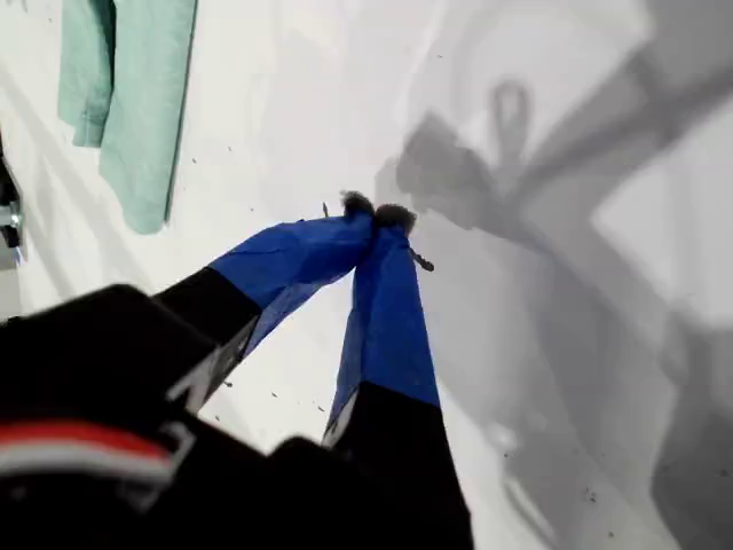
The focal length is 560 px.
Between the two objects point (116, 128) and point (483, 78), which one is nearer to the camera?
point (483, 78)

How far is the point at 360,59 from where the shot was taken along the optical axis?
167mm

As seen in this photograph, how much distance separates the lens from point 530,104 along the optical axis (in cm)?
13.1

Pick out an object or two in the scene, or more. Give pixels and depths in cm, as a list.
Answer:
- shirt (139, 103): 27.5 cm

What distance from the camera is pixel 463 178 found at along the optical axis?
0.150m

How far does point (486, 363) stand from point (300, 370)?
10.1 cm

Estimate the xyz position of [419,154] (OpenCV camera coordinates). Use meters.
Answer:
(0.016, -0.034, 0.159)

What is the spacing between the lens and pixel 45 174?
48.4 centimetres

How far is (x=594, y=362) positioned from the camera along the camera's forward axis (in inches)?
5.40

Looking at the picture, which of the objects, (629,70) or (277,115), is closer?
(629,70)

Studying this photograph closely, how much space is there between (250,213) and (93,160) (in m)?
0.198

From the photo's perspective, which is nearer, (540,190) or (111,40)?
(540,190)

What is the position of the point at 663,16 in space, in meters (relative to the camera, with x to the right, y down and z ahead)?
(0.057, -0.049, 0.107)

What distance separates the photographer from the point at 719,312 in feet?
0.375

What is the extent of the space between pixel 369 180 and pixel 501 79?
55 millimetres

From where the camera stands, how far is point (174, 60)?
0.787 ft

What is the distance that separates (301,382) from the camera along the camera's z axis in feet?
0.801

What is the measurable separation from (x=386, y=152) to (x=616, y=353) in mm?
84
